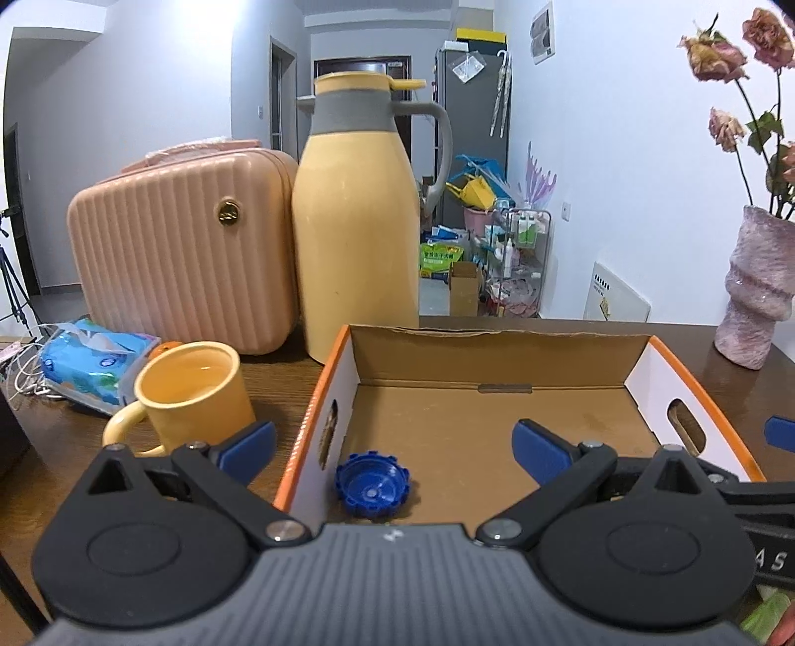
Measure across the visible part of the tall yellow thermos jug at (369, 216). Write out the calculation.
Real size ≈ 13.8 cm
Edges: (291, 201), (420, 226)
Size in the image = √((420 - 291)² + (226 - 201)²) = 131 px
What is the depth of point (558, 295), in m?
1.778
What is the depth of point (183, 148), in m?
0.371
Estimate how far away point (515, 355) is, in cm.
36.0
